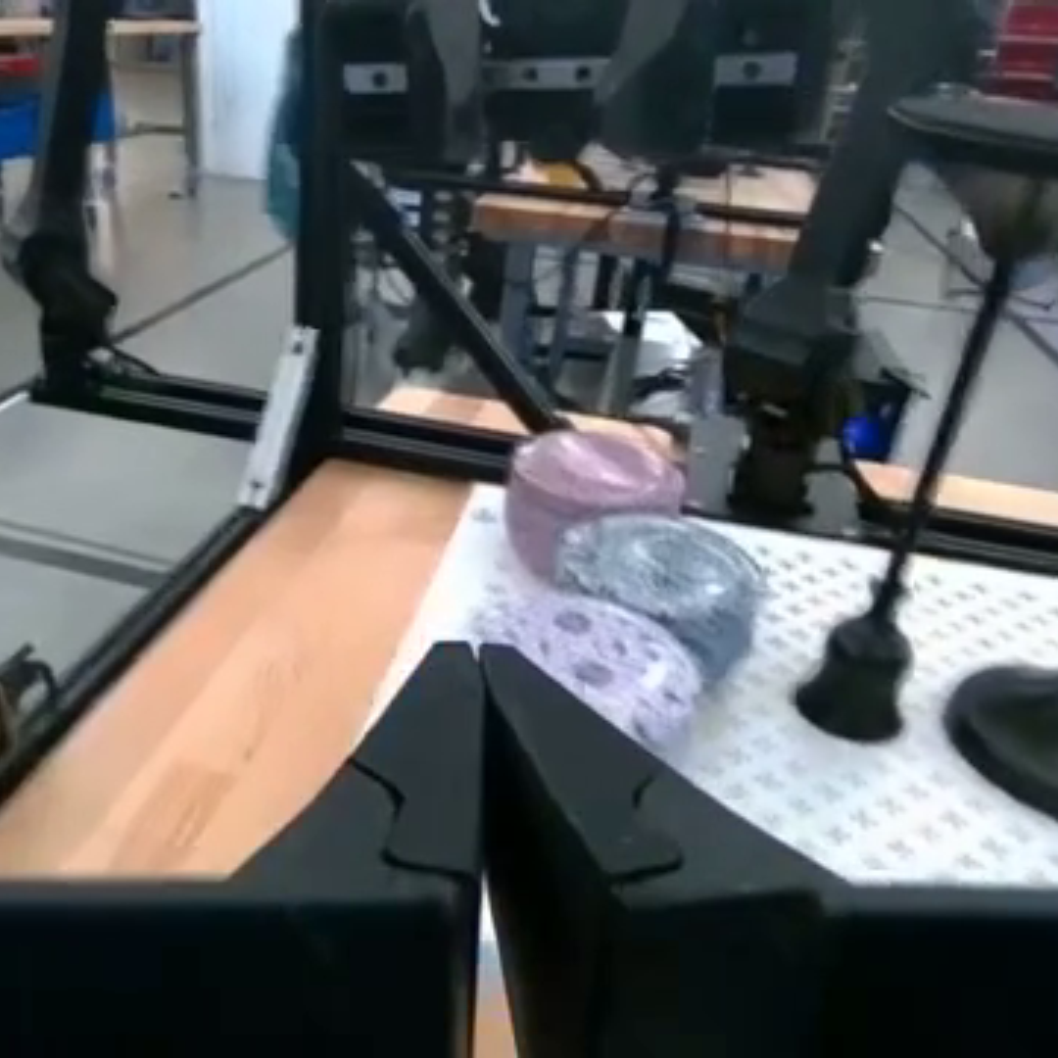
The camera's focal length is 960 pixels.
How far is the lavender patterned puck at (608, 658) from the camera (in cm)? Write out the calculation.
Actual size ≈ 5.6 cm
Endpoints: (512, 597), (691, 710)
Apparent size = √((691 − 512)² + (710 − 597)²) = 212 px
Depth = focal length × actual size ÷ apparent size = 960 × 5.6 ÷ 212 = 25.4 cm
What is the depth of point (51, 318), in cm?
82.4
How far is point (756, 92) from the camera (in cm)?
34.6
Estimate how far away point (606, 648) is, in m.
0.243
